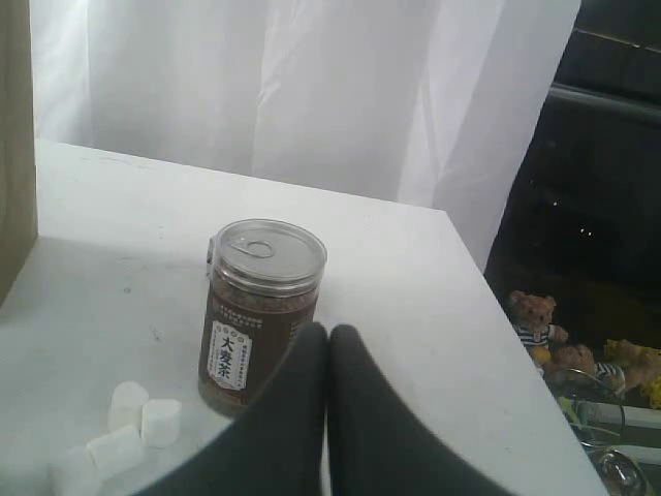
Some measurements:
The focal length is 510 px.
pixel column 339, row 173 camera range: 0.828 meters
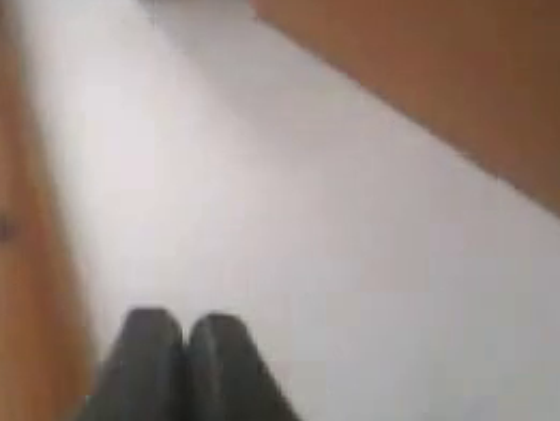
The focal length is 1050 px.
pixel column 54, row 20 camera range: 0.368 meters
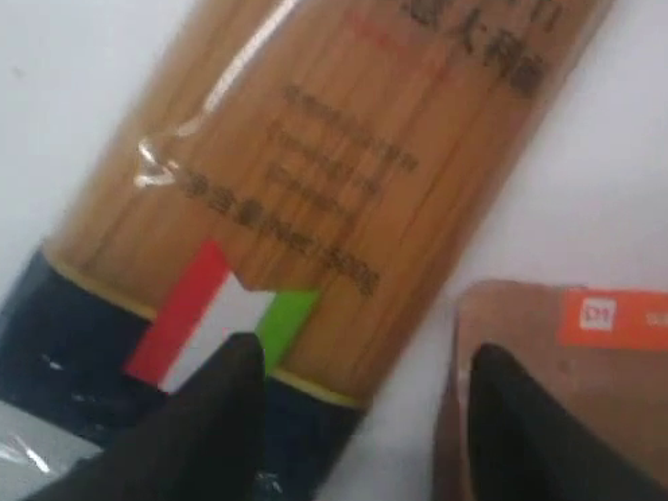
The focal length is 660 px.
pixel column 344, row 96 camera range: 0.149 meters
